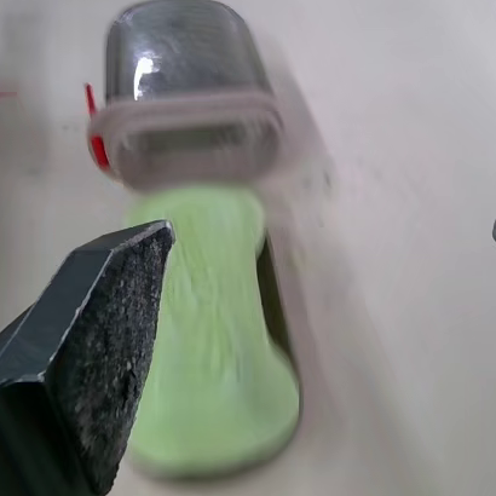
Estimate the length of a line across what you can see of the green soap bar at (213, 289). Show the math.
Real size: about 9.4 cm
Endpoints: (213, 187), (215, 473)
Size in the image = sqrt((215 - 213)^2 + (473 - 187)^2) = 286 px
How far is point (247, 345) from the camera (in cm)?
14.7
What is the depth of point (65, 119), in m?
0.22
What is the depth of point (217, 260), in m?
0.16
